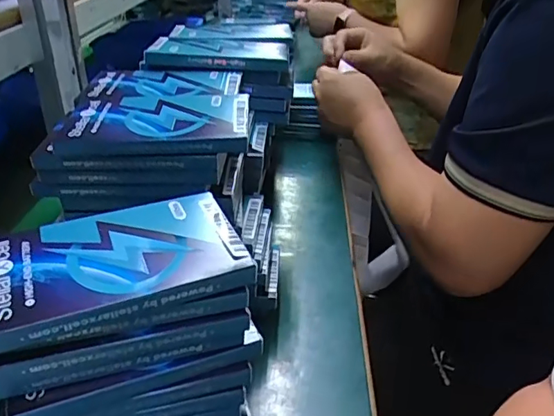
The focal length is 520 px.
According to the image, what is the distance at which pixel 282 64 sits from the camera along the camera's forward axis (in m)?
0.477

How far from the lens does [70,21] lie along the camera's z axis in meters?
0.523

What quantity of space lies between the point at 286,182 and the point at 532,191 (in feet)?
1.052

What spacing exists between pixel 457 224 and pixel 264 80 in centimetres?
22.4

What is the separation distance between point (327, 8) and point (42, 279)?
945 mm

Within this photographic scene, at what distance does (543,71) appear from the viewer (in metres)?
0.406

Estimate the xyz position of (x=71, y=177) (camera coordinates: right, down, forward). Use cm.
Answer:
(-14.9, -2.2, 37.3)

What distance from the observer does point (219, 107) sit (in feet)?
1.293

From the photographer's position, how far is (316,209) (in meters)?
0.631

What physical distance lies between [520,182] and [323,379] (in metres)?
0.228

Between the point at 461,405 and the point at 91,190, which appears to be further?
the point at 461,405

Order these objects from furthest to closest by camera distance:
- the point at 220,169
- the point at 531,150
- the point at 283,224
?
1. the point at 283,224
2. the point at 531,150
3. the point at 220,169

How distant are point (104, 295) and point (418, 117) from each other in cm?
91.6

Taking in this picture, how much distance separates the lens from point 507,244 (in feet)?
1.574

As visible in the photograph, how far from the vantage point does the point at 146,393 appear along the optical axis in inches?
10.98

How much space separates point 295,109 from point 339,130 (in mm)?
130

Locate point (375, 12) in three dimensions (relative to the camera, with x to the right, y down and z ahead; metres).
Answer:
(0.209, -0.415, 1.107)

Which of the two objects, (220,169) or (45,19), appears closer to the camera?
(220,169)

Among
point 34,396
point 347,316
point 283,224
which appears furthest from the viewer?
point 283,224

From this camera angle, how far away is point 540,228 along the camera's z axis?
18.26 inches

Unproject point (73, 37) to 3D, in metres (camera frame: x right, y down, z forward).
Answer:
(-0.210, -0.175, 0.528)

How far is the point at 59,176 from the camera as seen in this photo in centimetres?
37.3

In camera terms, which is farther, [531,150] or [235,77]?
[235,77]
